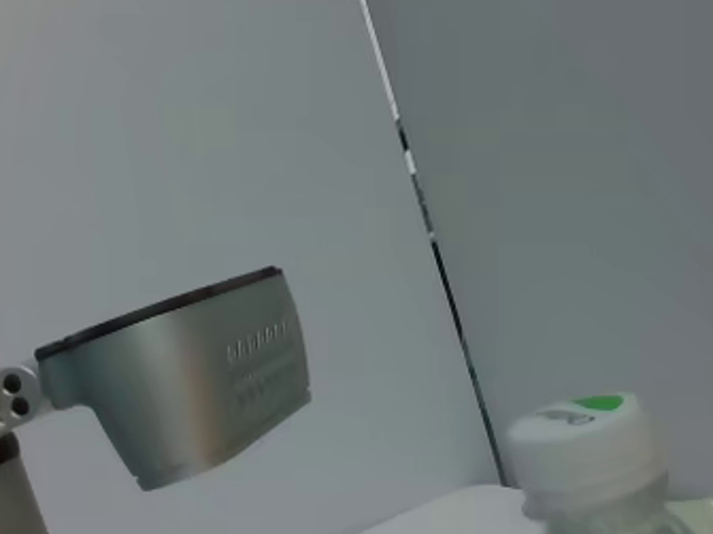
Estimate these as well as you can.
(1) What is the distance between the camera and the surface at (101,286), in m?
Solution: about 0.831 m
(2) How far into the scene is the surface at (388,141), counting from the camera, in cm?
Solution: about 91.0 cm
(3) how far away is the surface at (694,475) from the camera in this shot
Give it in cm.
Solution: about 72.9 cm
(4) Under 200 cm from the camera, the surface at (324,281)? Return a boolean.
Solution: true
